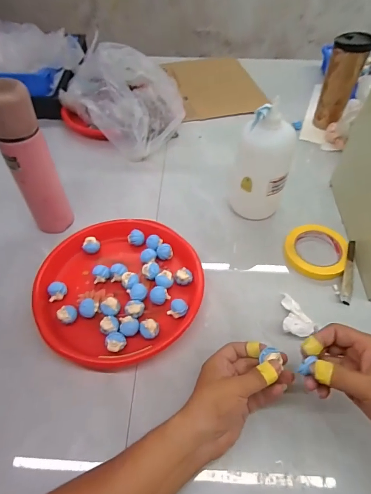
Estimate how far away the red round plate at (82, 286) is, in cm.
51.3
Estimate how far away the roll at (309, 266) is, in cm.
56.7
